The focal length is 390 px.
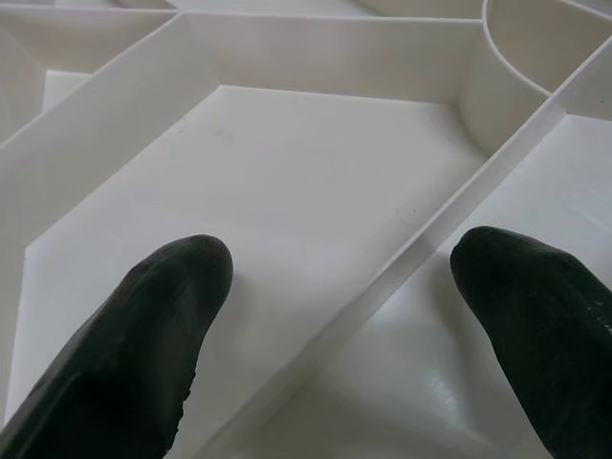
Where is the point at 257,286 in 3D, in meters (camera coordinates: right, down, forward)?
(-0.017, 0.018, 0.123)

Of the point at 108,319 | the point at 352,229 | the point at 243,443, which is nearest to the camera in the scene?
the point at 108,319

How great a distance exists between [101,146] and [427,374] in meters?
0.152

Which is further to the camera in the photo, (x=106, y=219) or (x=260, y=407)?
(x=106, y=219)

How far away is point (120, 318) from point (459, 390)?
0.265 ft

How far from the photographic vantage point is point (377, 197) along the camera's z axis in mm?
136

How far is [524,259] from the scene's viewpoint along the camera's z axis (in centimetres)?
7.4

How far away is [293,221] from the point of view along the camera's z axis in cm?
13.6

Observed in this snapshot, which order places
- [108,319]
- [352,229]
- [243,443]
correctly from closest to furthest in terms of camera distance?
[108,319] → [243,443] → [352,229]

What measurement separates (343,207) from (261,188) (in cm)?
3.4

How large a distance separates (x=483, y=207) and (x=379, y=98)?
0.228 feet

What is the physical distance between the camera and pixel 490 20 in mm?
142

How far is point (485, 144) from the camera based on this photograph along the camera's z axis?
0.138 m

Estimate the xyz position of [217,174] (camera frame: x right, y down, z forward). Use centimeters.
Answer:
(-3.9, -2.2, 15.9)

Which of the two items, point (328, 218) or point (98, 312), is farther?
point (328, 218)

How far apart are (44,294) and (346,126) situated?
13.0 centimetres

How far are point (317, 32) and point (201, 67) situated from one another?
62mm

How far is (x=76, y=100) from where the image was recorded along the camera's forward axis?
0.148 meters

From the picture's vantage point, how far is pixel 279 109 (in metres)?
0.172

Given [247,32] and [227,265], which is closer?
[227,265]

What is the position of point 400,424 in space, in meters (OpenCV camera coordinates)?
(0.022, 0.048, 0.095)

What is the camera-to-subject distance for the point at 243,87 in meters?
0.186

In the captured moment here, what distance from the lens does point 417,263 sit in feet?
0.368
